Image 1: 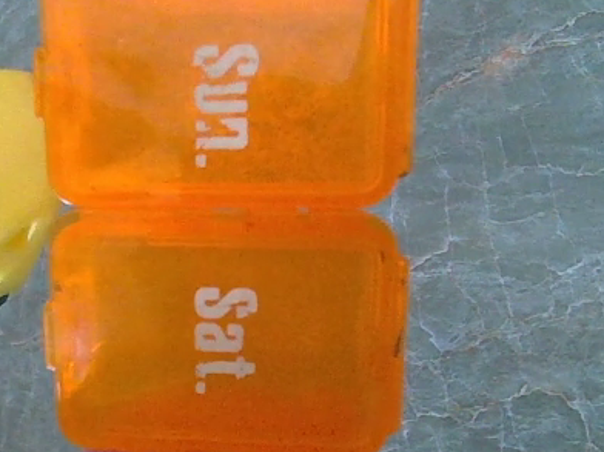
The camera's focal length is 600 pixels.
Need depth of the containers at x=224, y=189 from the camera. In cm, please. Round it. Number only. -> 7
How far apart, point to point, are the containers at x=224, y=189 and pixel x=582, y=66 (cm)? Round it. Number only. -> 20
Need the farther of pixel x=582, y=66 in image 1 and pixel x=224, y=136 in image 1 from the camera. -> pixel x=582, y=66 in image 1
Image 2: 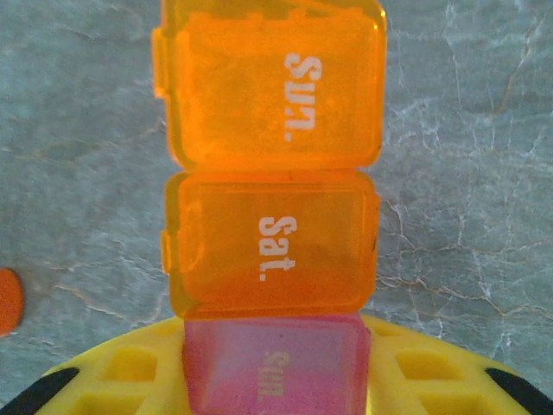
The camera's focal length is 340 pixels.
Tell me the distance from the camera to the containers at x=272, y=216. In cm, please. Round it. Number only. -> 7
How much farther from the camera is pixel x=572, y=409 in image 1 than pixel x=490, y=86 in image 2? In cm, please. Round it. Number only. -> 6
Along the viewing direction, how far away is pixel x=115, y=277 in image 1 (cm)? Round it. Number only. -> 7
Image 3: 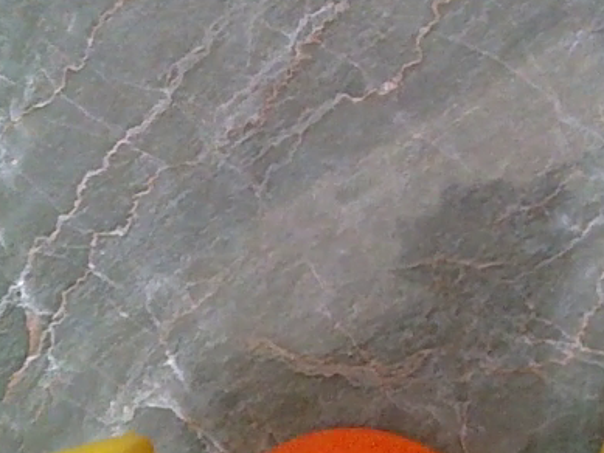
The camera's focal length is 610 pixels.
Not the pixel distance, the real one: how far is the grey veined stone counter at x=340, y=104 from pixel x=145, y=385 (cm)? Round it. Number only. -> 6
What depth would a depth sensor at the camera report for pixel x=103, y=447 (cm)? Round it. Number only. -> 9
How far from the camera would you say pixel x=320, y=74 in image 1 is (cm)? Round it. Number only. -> 6
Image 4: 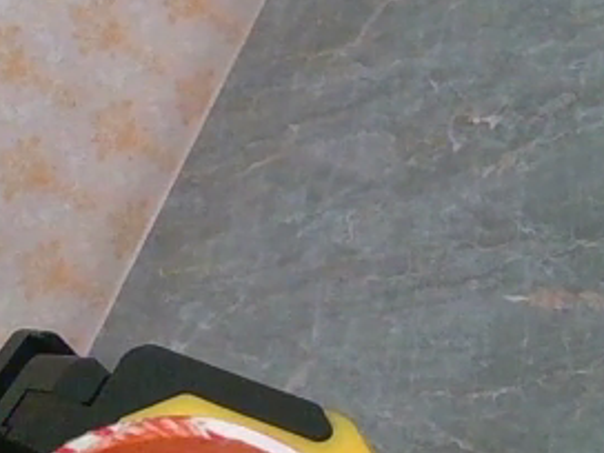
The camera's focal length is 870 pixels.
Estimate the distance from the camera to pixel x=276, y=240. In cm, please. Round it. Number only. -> 61
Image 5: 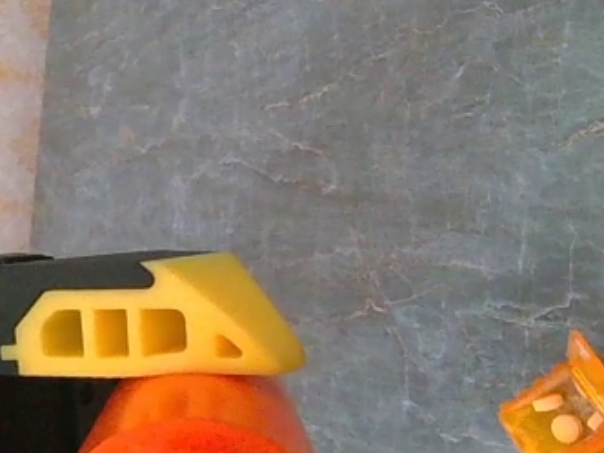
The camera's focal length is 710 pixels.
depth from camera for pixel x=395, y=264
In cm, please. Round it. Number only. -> 36
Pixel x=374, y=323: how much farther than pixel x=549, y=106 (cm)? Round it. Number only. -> 7
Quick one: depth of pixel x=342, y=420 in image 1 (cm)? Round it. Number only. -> 7
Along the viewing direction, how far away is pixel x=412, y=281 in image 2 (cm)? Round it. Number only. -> 15
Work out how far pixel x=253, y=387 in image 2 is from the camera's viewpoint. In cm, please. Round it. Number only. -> 7
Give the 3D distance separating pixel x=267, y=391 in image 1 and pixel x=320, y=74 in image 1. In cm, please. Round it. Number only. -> 3
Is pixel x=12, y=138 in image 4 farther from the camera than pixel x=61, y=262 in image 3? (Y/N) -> Y
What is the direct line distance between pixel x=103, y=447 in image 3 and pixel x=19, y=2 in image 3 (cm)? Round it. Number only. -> 8
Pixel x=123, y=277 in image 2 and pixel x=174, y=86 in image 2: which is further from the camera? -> pixel x=123, y=277 in image 2
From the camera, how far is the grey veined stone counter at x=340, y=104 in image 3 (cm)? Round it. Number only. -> 10
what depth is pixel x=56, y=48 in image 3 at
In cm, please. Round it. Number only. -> 12
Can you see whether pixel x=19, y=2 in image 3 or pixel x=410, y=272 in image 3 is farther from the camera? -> pixel x=19, y=2 in image 3
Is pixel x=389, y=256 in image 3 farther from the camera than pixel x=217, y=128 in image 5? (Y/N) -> N
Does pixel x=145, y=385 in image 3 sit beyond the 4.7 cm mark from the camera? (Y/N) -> Y
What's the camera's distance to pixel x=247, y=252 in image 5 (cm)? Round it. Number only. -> 45
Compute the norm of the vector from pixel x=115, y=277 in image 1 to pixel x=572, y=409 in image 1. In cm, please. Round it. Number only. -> 18
